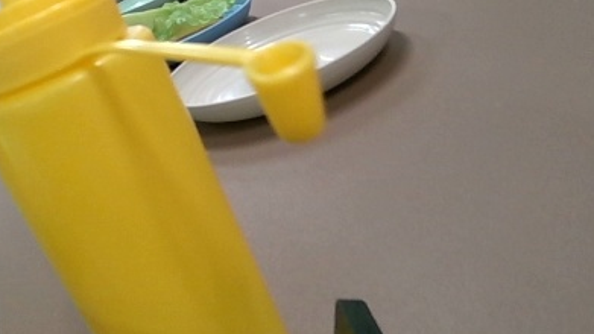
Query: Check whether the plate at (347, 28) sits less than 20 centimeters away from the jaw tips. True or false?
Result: False
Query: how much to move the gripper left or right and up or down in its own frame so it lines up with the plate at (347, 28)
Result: 12.9 centimeters to the right; 8.1 centimeters up
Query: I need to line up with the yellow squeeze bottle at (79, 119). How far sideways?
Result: 1.6 centimeters to the left
